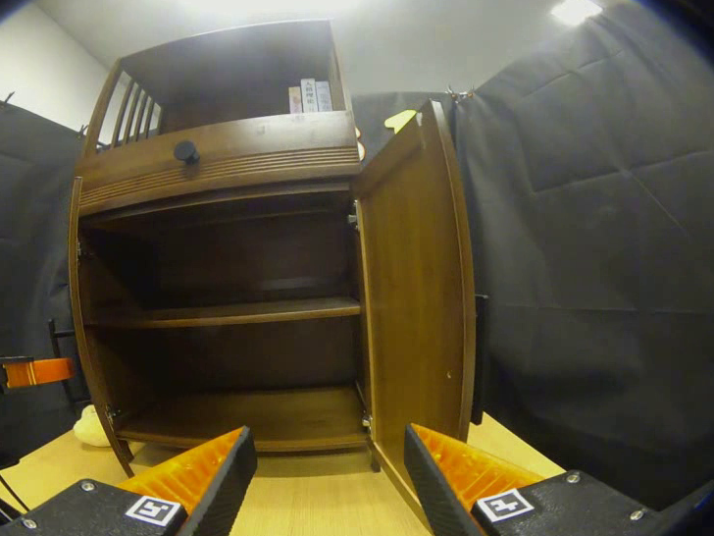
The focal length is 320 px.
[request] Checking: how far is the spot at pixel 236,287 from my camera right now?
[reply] Approx. 74.8 cm.
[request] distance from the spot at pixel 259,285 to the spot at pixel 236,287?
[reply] Approx. 5.9 cm.
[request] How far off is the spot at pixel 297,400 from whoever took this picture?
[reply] Approx. 69.6 cm.
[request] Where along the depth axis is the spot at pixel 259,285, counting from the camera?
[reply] Approx. 75.7 cm.
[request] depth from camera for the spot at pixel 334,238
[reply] Approx. 77.7 cm.
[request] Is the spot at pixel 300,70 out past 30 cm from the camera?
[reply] Yes.
